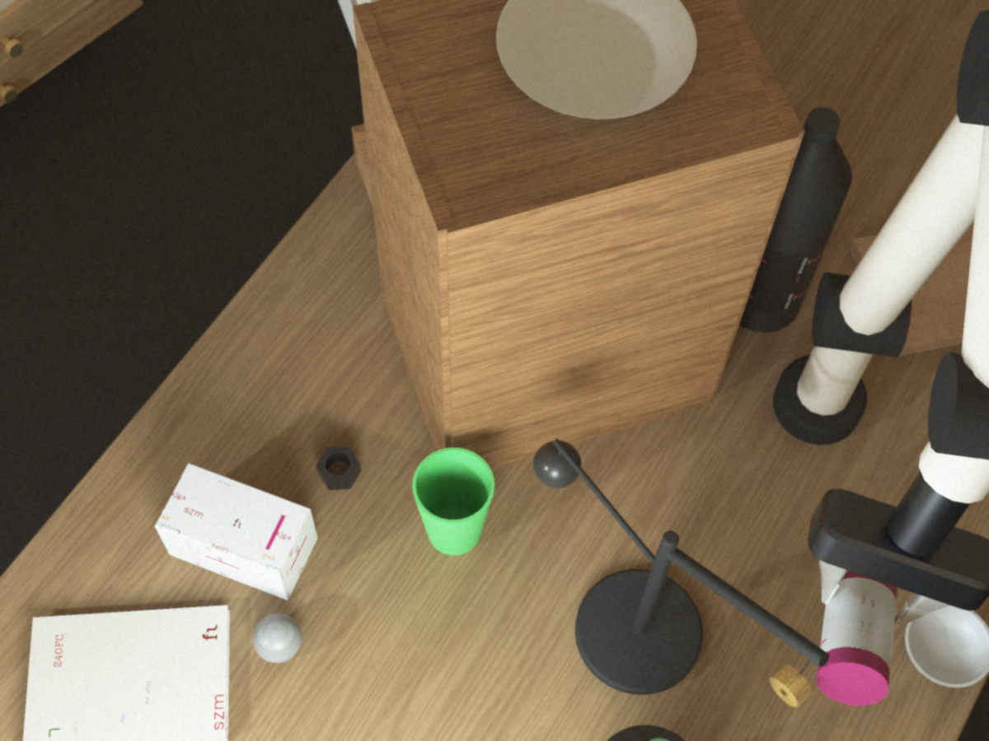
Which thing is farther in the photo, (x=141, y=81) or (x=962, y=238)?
(x=141, y=81)

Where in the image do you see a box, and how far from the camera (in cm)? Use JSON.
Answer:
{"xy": [237, 531], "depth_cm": 133.9}

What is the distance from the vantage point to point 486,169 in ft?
3.534

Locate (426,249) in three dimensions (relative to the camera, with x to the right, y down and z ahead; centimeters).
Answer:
(-5.4, -9.6, 113.2)

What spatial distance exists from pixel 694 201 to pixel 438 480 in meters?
0.408

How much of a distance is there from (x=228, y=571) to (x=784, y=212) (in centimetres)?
63.1

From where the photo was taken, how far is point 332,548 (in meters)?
1.416

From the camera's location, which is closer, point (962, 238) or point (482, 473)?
point (482, 473)

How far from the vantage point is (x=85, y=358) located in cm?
222.0

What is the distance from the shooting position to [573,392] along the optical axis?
1365mm

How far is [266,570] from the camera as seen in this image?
4.363 feet

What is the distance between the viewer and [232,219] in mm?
2344

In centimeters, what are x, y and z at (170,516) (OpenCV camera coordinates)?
(-30.4, 13.7, 134.5)

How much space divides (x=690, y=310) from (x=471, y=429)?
0.237 m

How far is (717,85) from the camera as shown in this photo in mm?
1118

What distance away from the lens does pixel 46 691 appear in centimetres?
133.0

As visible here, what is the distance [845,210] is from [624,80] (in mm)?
582

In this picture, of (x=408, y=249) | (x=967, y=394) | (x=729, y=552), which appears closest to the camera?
(x=967, y=394)
